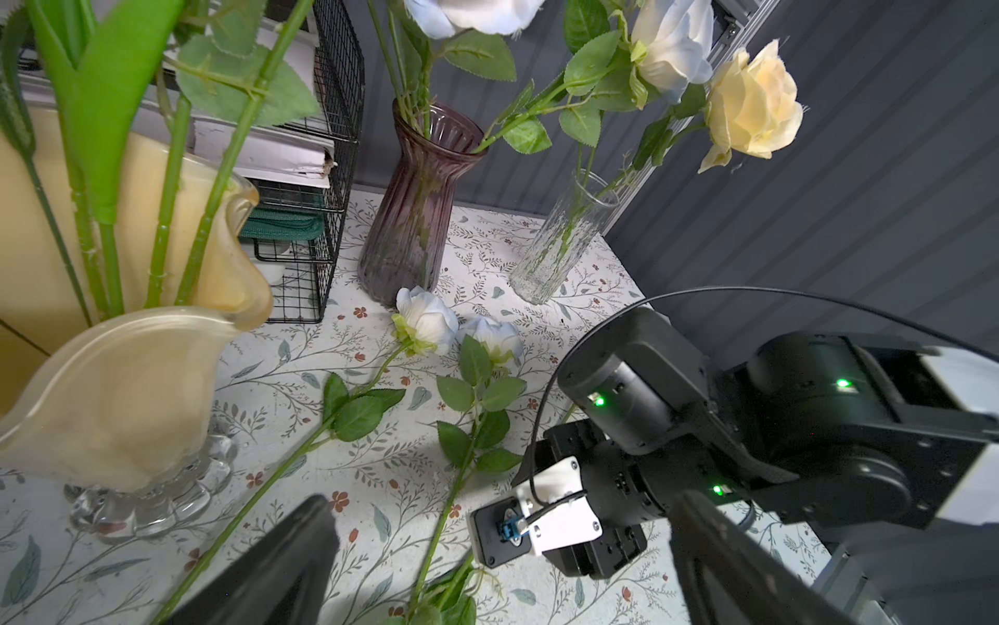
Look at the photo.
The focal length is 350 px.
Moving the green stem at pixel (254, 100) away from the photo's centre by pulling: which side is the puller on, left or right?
left
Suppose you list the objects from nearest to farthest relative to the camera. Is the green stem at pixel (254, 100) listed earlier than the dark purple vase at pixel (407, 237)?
yes
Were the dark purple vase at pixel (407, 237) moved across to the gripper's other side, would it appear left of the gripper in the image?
no
